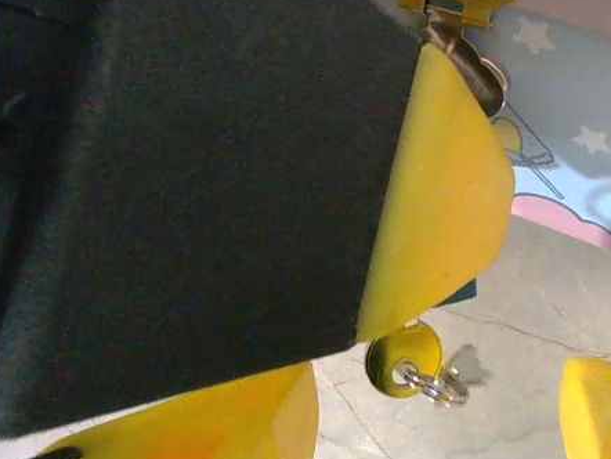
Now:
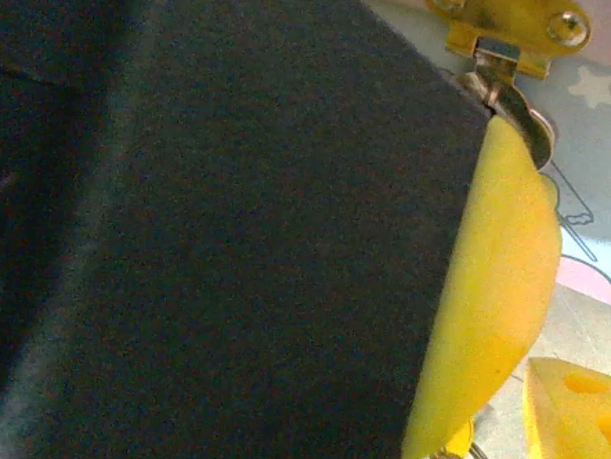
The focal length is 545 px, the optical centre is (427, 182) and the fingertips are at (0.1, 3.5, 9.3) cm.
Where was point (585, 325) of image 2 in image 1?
[580, 275]
